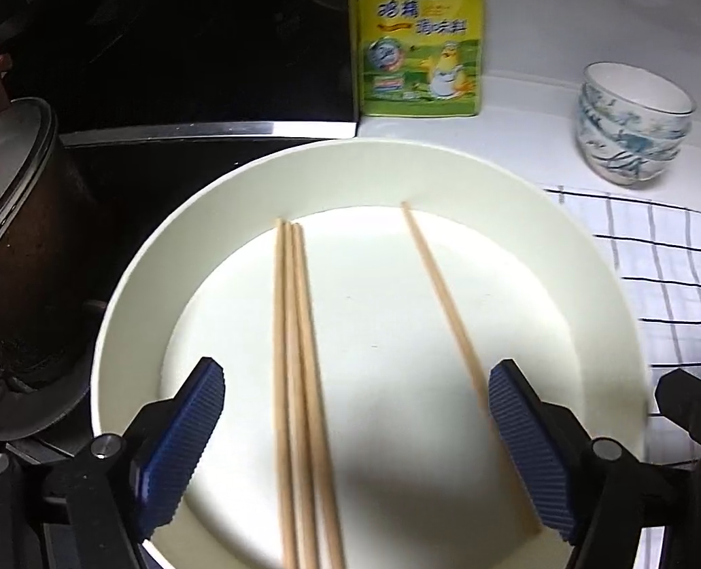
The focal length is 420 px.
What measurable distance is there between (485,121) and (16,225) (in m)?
0.43

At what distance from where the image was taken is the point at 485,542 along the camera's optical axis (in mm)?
179

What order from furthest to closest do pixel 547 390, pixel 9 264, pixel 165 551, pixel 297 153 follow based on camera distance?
1. pixel 297 153
2. pixel 547 390
3. pixel 9 264
4. pixel 165 551

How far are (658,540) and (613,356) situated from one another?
0.472ft

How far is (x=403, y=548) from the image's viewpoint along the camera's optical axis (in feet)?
0.59

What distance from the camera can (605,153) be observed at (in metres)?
0.32

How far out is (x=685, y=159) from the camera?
1.236ft

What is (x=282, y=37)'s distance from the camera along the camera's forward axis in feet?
1.06

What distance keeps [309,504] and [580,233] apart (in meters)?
0.21

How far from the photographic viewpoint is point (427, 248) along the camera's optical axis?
0.28 meters

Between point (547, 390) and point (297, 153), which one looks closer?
point (547, 390)

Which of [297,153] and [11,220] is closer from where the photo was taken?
[11,220]

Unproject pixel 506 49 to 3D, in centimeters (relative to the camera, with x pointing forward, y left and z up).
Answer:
(37.0, -16.8, 24.9)

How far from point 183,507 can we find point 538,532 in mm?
190

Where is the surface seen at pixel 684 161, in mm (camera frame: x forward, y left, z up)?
(375, -412, 143)

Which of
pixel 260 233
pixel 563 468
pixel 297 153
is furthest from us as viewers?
pixel 260 233

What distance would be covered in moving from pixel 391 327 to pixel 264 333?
0.08 metres

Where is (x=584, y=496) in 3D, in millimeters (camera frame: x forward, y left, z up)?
(63, -44, -41)

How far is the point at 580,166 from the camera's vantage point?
0.37 m

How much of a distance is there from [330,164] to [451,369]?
15.7 cm

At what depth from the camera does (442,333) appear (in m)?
0.25

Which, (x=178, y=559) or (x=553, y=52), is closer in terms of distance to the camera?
(x=178, y=559)

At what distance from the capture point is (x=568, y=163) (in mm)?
370
